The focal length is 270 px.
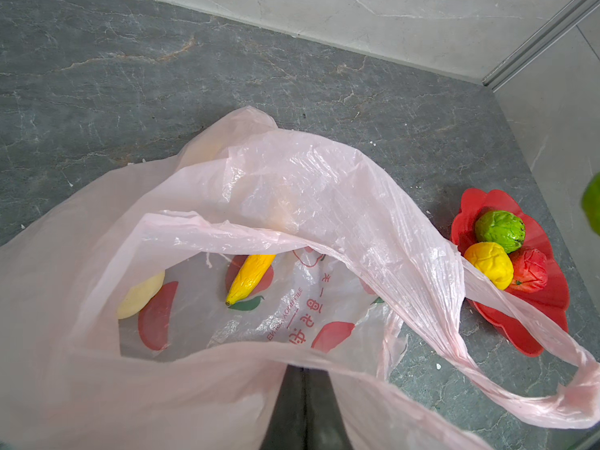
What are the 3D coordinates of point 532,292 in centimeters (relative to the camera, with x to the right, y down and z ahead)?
(41.0, 11.1, 46.9)

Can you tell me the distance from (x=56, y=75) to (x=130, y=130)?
0.332 ft

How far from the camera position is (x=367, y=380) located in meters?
0.084

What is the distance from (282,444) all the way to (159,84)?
422mm

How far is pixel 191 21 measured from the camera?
0.425 m

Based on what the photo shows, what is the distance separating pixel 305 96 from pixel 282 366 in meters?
0.444

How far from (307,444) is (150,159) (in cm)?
34.6

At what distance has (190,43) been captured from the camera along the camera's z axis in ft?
1.342

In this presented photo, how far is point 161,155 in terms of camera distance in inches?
13.30

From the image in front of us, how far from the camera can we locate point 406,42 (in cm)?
59.6

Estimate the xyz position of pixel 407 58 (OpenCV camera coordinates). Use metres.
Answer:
(0.253, -0.368, 0.623)

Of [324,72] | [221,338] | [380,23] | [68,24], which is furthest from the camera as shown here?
[380,23]

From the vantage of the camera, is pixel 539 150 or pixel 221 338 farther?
pixel 539 150

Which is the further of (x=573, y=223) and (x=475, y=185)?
(x=573, y=223)

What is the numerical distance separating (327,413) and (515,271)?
505 millimetres

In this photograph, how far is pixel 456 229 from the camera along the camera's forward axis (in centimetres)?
43.7

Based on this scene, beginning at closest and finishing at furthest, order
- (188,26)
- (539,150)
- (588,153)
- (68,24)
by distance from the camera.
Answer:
(68,24), (188,26), (588,153), (539,150)

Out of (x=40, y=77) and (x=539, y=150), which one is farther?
(x=539, y=150)

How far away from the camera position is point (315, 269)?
35.7 centimetres

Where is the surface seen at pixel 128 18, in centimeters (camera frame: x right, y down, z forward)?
(-24.5, -27.7, 38.7)

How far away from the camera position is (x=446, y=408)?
36.1 centimetres

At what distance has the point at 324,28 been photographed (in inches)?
20.65

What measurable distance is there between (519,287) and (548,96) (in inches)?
20.64
